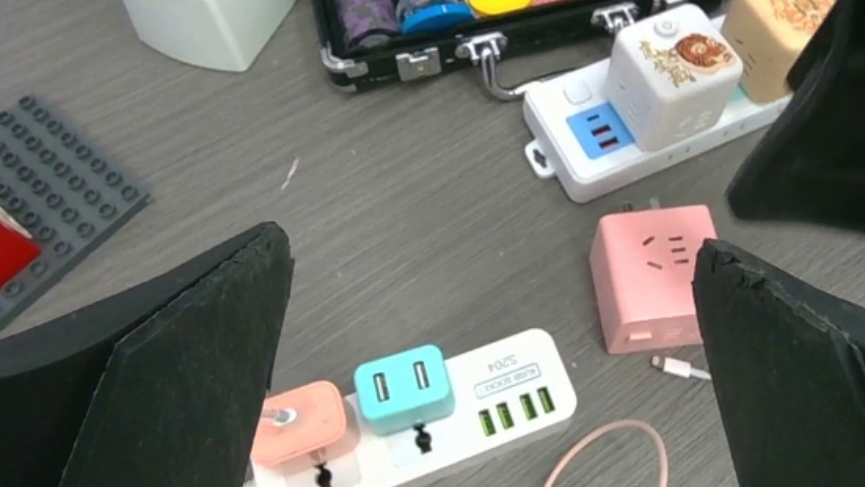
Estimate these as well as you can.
Which way, and how far, should the hand shift sideways to be centered on the plug near column 646, row 241?
[a] 76 mm to the right
[b] 76 mm to the left
Answer:
a
Which way, and how far, should the hand shift sideways to be centered on the long white power strip near column 512, row 387 in mm?
Answer:
7 mm to the right
Along the tool's pointing axis, how far past the tip is the plug near column 646, row 241?
[a] 115 mm
[b] 282 mm
[c] 73 mm
[d] 180 mm
Answer:
a
